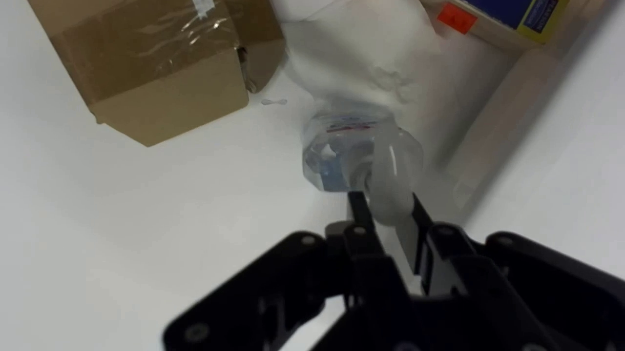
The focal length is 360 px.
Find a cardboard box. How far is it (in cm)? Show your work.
Location: (166, 59)
Edges: (69, 73), (273, 73)
Span in pixels = 273 − 69 = 204 px
Actual span ≈ 13.7 cm
Distance = focal length × actual span / span in pixels = 360 × 13.7 / 204 = 24.2 cm
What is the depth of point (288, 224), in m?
0.337
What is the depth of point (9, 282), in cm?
33.7
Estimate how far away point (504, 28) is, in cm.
25.9
